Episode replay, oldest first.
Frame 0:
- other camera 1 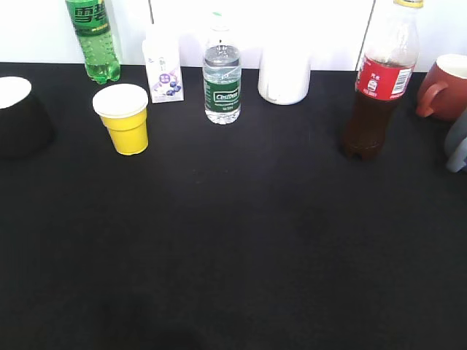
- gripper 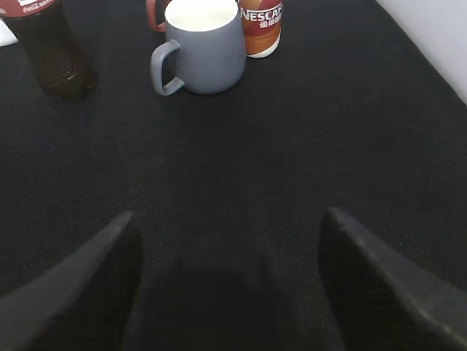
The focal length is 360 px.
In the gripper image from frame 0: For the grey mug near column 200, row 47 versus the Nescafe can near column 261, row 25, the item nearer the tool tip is the grey mug.
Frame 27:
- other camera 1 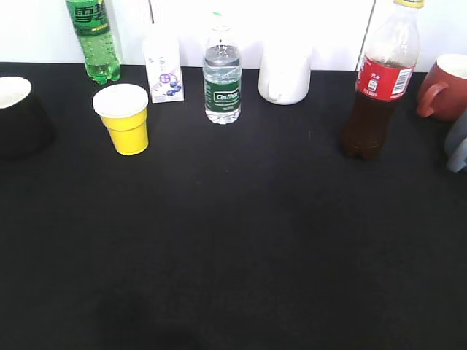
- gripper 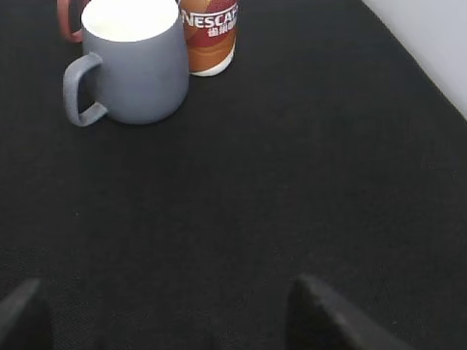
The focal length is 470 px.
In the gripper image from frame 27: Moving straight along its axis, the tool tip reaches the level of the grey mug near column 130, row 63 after 205 millimeters.
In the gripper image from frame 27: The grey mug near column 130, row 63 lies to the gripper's left.
